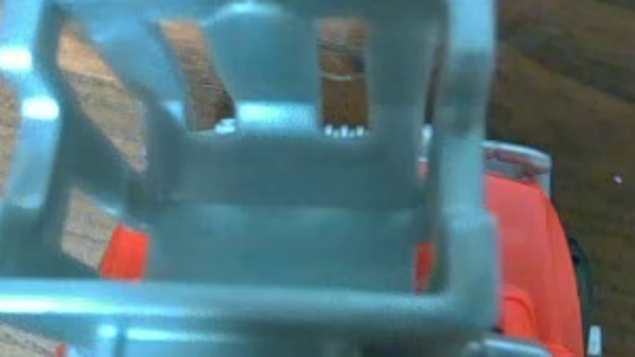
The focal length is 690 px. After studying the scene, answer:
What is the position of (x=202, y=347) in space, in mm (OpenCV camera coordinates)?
(-10, 15, 59)

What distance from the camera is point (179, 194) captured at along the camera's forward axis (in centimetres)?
7.6

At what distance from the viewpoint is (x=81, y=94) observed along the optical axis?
0.124 m

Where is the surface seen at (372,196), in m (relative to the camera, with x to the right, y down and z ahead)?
(0.006, 0.002, 0.074)

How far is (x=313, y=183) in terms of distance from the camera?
0.245 feet

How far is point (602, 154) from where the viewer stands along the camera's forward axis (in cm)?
11.2

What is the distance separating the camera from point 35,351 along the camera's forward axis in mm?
122

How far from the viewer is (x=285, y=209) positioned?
0.246 feet

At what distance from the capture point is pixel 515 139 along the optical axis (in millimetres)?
114

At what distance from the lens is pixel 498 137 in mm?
114

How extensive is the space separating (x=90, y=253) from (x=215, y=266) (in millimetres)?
58

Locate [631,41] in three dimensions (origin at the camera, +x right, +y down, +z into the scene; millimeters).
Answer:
(51, -22, 113)

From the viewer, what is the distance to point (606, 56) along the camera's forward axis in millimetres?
113
